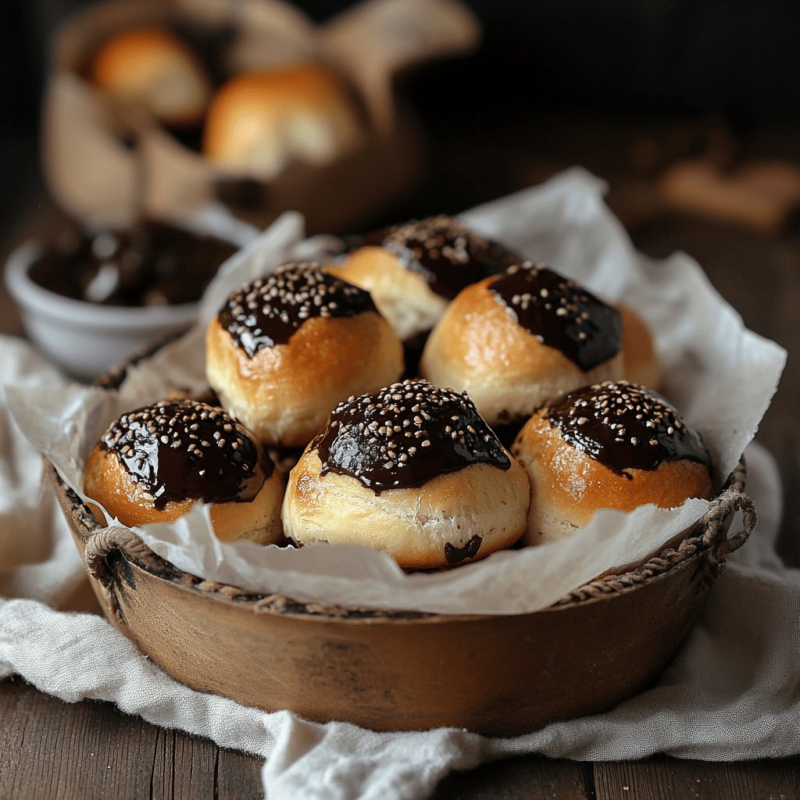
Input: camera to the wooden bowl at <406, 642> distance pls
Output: 45.5 cm
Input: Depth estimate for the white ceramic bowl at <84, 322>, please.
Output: 68.6 cm
